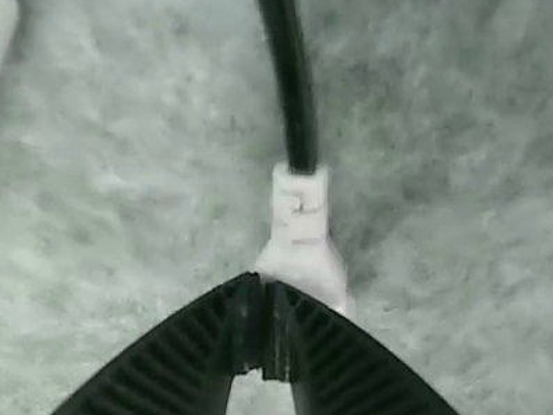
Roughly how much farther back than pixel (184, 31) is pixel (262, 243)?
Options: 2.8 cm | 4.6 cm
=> 2.8 cm
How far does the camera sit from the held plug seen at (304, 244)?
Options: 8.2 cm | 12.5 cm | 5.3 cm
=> 12.5 cm
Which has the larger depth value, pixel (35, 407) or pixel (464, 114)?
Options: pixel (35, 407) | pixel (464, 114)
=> pixel (35, 407)
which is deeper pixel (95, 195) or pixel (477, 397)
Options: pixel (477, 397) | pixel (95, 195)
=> pixel (477, 397)
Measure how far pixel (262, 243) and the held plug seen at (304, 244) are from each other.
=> 1.8 cm.
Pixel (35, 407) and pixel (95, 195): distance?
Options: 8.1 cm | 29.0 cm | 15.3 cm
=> 8.1 cm
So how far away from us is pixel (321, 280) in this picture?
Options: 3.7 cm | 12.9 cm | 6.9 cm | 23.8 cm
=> 12.9 cm
